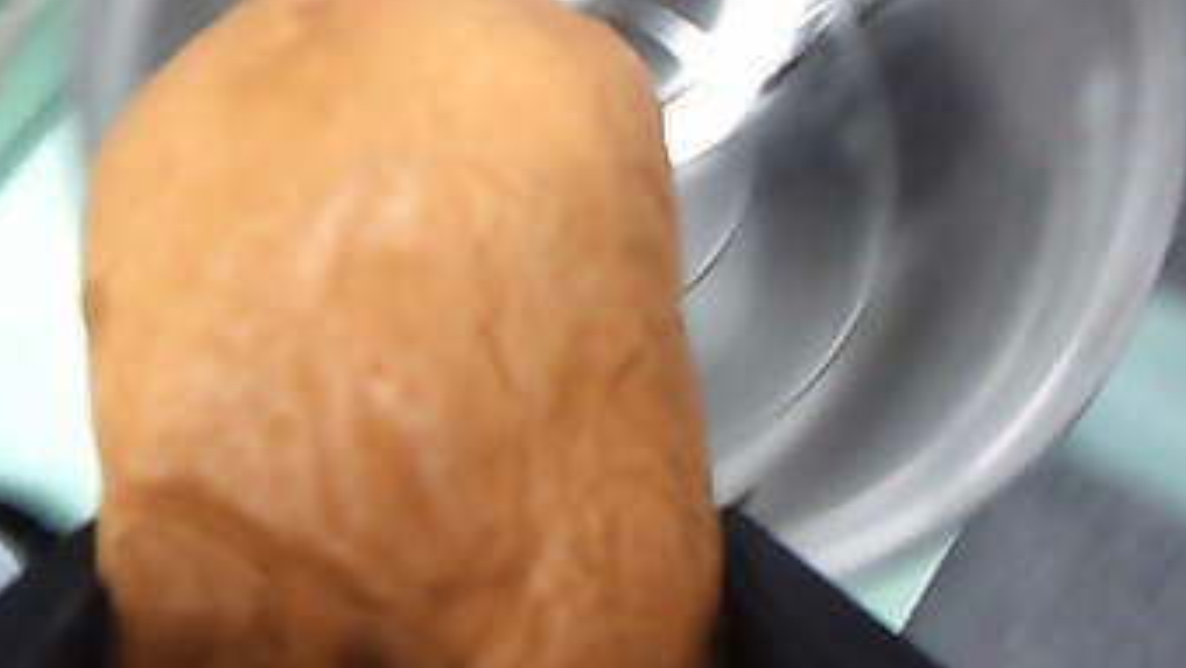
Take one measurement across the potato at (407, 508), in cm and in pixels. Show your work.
Real size ≈ 4.1 cm
Endpoints: (97, 536), (707, 482)
Size in the image = √((707 − 97)² + (536 − 482)²) = 612 px
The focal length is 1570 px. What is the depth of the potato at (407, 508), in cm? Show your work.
Distance = focal length × real size / size in the image = 1570 × 4.1 / 612 = 10.5 cm
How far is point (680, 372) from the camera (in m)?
0.111
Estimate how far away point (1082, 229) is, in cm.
22.2
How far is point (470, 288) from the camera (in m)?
0.102
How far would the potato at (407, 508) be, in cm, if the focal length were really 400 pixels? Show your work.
Distance = focal length × real size / size in the image = 400 × 4.1 / 612 = 2.7 cm
